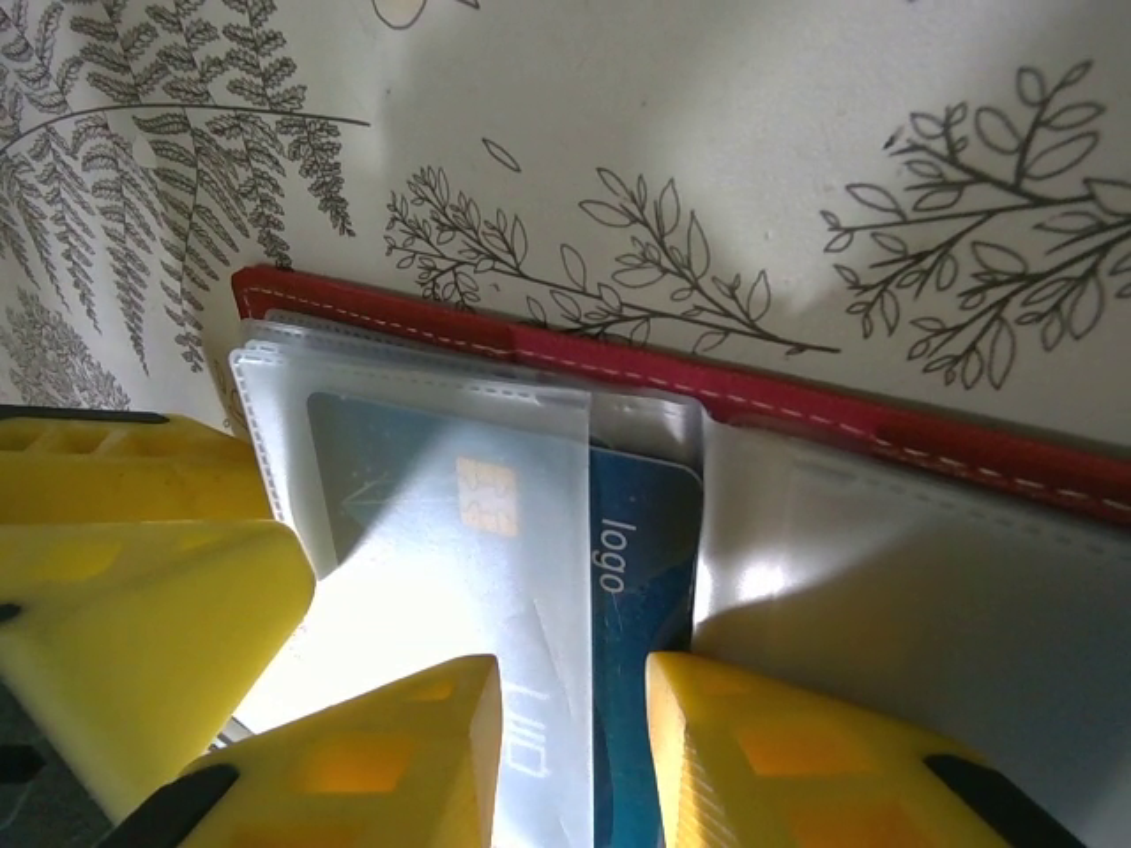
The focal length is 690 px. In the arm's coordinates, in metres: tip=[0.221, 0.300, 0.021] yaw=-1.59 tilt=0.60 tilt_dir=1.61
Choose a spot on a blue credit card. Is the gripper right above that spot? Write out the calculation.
Blue credit card: pixel (645, 502)
Spot straight below the gripper: (597, 665)
Offset right in the image ~ 0.006 m
Offset up in the image ~ 0.029 m
Image right, in the arm's axes = (cos(yaw), sin(yaw)) = (cos(-1.59), sin(-1.59)) = (-0.019, -1.000)
Image up, in the arm's axes = (-sin(yaw), cos(yaw)) = (1.000, -0.019)
Move = offset right * image right + offset up * image up = 0.006 * (-0.019, -1.000) + 0.029 * (1.000, -0.019) = (0.029, -0.007) m
Goal = tip + move = (0.221, 0.300) + (0.029, -0.007) = (0.250, 0.293) m
Distance to move = sqrt(0.029**2 + (-0.007)**2) = 0.030 m
Lined up (within 0.02 m)? 0.030 >= 0.02, so no
